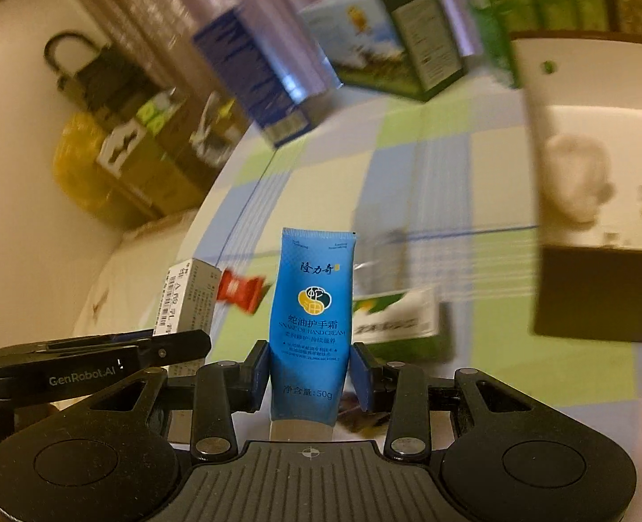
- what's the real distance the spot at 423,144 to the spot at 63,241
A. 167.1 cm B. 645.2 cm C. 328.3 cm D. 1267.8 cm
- A. 167.1 cm
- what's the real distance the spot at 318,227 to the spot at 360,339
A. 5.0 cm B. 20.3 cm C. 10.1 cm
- B. 20.3 cm
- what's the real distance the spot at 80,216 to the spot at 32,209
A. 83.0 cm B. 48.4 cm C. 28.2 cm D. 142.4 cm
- C. 28.2 cm
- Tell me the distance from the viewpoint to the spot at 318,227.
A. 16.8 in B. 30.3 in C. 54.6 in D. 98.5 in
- A. 16.8 in
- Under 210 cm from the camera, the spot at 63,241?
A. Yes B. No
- A. Yes
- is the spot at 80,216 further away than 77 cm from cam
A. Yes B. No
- A. Yes
